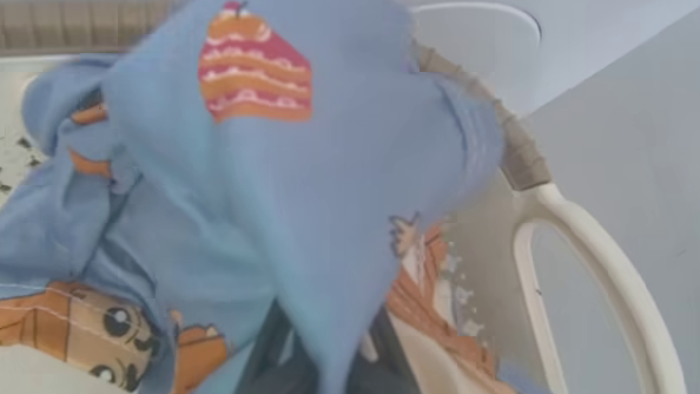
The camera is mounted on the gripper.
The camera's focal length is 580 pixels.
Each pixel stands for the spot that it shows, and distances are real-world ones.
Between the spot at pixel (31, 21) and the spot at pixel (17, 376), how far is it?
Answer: around 6.7 inches
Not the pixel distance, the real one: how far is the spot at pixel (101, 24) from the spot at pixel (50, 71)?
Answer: around 0.8 inches
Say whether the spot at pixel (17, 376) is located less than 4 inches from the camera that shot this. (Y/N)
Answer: N
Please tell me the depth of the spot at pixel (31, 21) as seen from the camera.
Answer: around 5.0 inches
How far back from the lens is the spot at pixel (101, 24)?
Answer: around 5.3 inches
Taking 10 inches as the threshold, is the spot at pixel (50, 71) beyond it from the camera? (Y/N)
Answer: N
